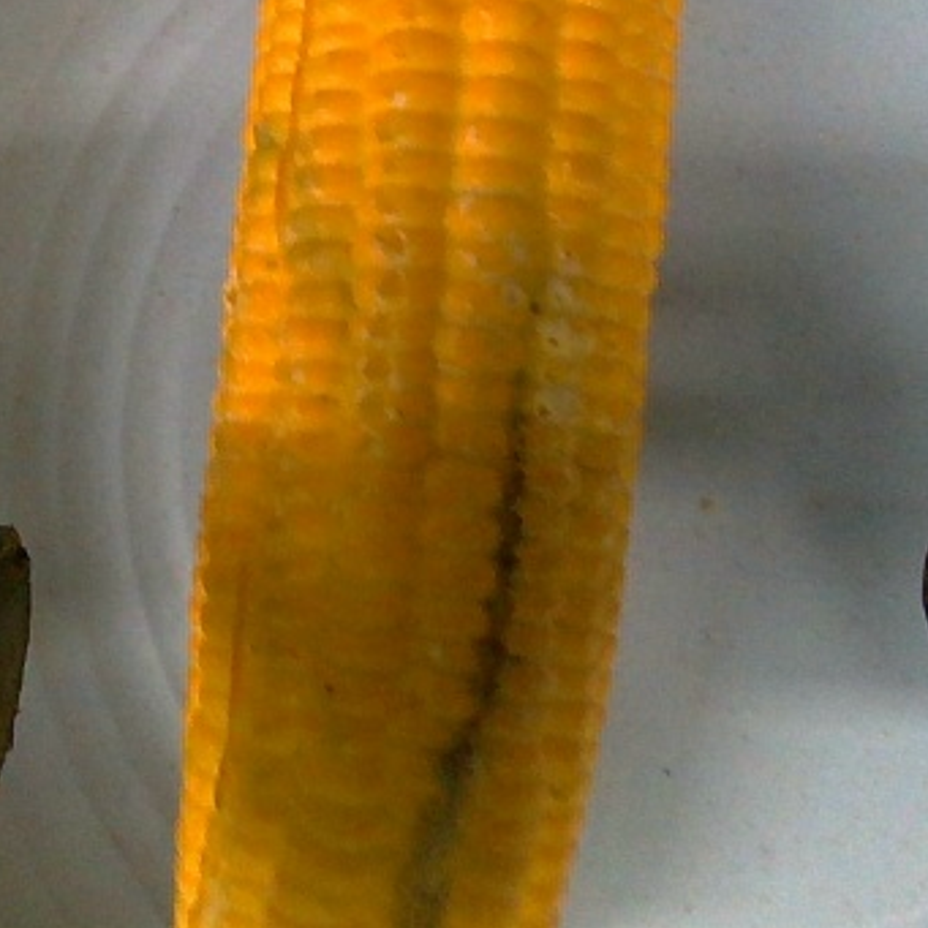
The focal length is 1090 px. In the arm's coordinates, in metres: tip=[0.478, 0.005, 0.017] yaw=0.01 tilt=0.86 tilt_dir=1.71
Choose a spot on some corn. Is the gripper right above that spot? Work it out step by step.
Corn: pixel (453, 349)
Spot straight below the gripper: (469, 552)
Gap right in the picture ≈ -0.001 m
Gap up in the picture ≈ 0.018 m
Picture right, in the arm's axes = (cos(yaw), sin(yaw)) = (cos(0.01), sin(0.01)) = (1.000, 0.010)
Picture up, in the arm's axes = (-sin(yaw), cos(yaw)) = (-0.010, 1.000)
Move = gap right × picture right + gap up × picture up = -0.001 × (1.000, 0.010) + 0.018 × (-0.010, 1.000) = (-0.001, 0.018) m
Target = tip + move = (0.478, 0.005) + (-0.001, 0.018) = (0.477, 0.023) m
Length of the move = √((-0.001)² + 0.018²) = 0.018 m
Lined up (within 0.02 m)? 0.018 < 0.02, so yes
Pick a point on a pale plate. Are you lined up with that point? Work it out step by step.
Pale plate: pixel (877, 191)
Spot straight below the gripper: (469, 552)
Gap right in the picture ≈ 0.054 m
Gap up in the picture ≈ 0.051 m
Picture right, in the arm's axes = (cos(yaw), sin(yaw)) = (cos(0.01), sin(0.01)) = (1.000, 0.010)
Picture up, in the arm's axes = (-sin(yaw), cos(yaw)) = (-0.010, 1.000)
Move = gap right × picture right + gap up × picture up = 0.054 × (1.000, 0.010) + 0.051 × (-0.010, 1.000) = (0.053, 0.052) m
Target = tip + move = (0.478, 0.005) + (0.053, 0.052) = (0.531, 0.057) m
Length of the move = √(0.053² + 0.052²) = 0.074 m
Lined up (within 0.02 m)? 0.074 ≥ 0.02, so no
